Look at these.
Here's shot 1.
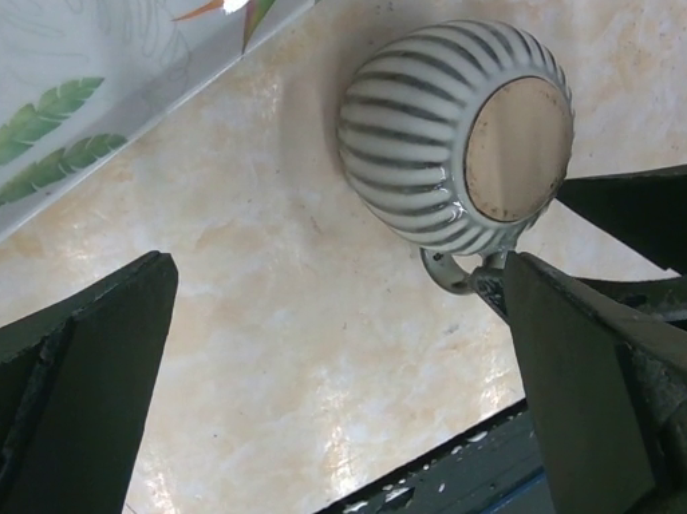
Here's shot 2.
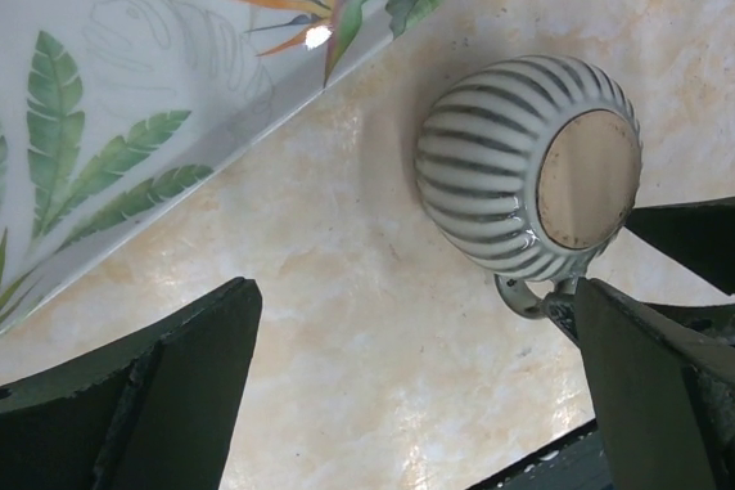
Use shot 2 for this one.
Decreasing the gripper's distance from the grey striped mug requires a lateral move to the right.
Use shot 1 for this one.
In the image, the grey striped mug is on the right.
